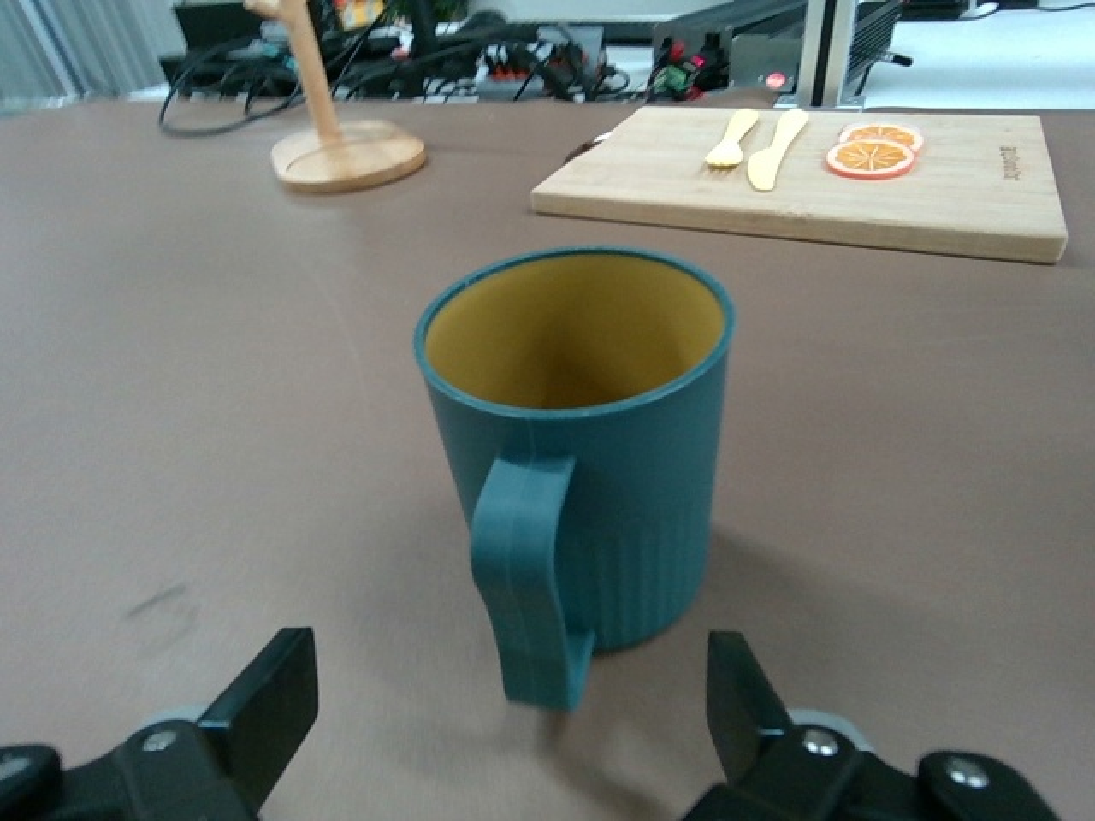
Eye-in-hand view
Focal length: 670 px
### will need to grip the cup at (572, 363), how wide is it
My estimate is 2.8 inches.

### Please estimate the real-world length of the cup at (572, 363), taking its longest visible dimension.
Probably 4.7 inches.

